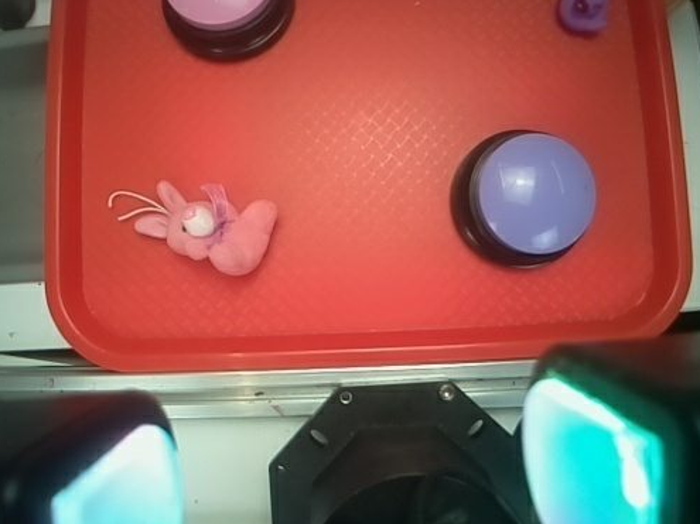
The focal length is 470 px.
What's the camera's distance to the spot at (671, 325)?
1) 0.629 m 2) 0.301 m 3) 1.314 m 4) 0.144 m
2)
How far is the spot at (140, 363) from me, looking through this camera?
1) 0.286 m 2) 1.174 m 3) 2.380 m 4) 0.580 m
1)
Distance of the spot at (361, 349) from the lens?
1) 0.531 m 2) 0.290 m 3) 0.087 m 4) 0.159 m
2)
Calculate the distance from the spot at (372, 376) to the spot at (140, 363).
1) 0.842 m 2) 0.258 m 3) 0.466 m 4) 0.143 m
4)
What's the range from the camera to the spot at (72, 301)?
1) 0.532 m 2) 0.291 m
2)
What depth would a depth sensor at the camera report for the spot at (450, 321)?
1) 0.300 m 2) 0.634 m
1)
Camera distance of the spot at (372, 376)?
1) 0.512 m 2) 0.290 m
2)
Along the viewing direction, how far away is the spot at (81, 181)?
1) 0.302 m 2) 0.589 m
1)
